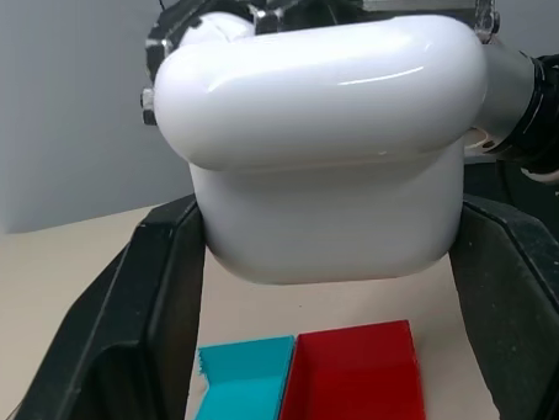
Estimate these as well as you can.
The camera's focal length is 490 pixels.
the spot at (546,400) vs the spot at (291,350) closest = The spot at (546,400).
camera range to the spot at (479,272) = 82mm.
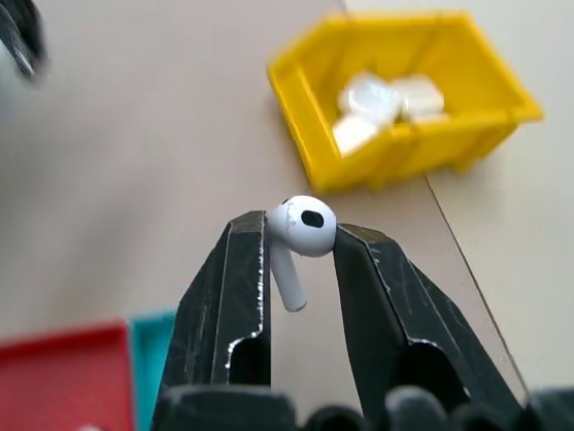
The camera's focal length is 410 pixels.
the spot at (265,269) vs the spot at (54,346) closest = The spot at (265,269).
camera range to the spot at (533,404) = 51mm.
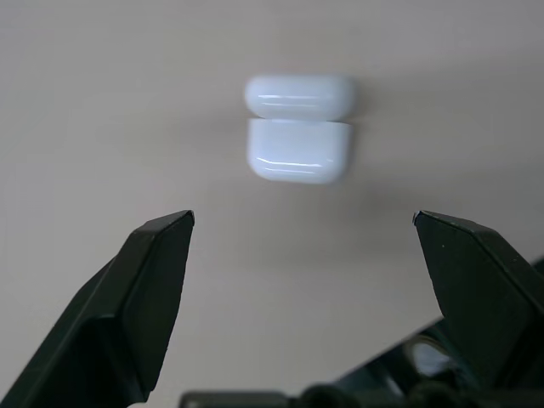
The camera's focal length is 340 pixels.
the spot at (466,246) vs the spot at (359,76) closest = The spot at (466,246).
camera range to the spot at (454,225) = 84mm.
